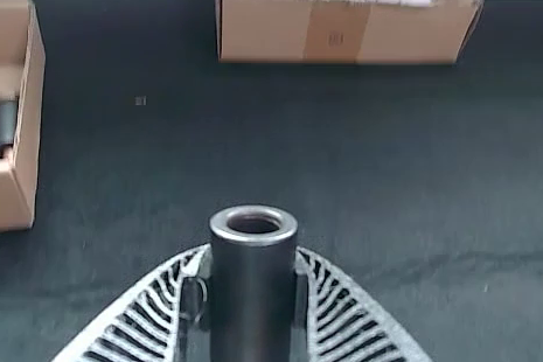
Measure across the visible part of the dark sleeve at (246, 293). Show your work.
Actual span: about 2.0 cm
Edge pixels: (208, 292), (295, 296)
Span in pixels = sqrt((295 - 208)^2 + (296 - 292)^2) = 87 px
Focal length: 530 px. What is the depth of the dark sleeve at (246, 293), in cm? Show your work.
Distance = focal length * actual span / span in pixels = 530 * 2.0 / 87 = 12.2 cm
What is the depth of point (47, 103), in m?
0.344
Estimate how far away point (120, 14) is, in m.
0.428
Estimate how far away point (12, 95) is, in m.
0.338
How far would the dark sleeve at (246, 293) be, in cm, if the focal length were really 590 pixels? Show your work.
Distance = focal length * actual span / span in pixels = 590 * 2.0 / 87 = 13.6 cm
